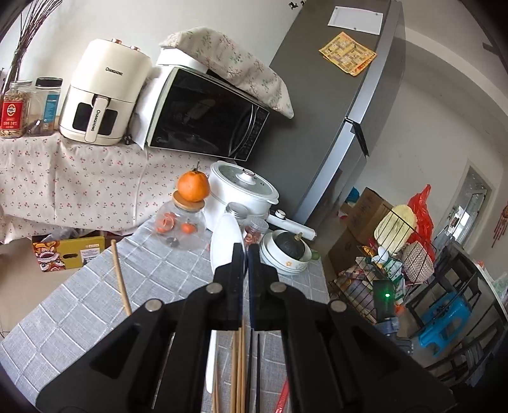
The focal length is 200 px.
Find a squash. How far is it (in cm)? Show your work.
Pixel: (290, 243)
Opposite edges: (282, 232), (304, 254)
Size in pixels = √((304 − 282)² + (254 − 232)²) = 31 px
True size ≈ 9.3 cm
Distance = focal length × true size ÷ size in pixels = 200 × 9.3 ÷ 31 = 60.0 cm
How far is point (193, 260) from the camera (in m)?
0.460
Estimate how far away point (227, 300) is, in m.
0.077
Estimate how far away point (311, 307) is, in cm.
7.0
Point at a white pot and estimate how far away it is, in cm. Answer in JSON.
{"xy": [231, 182], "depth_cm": 52.9}
